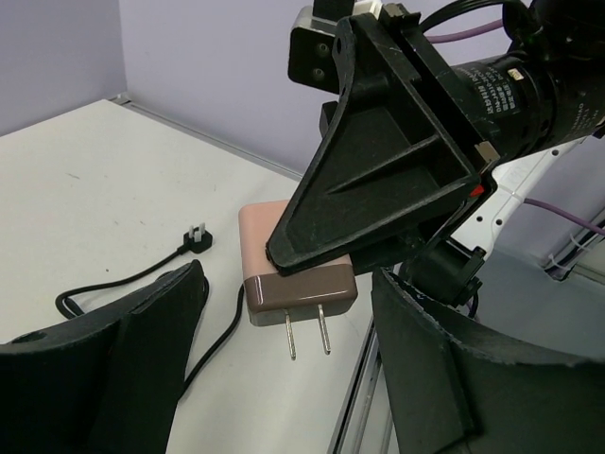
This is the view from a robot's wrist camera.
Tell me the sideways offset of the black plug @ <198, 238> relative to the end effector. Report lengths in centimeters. I'd say 15 cm left.
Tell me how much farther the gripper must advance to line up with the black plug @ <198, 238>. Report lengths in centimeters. 25 cm forward.
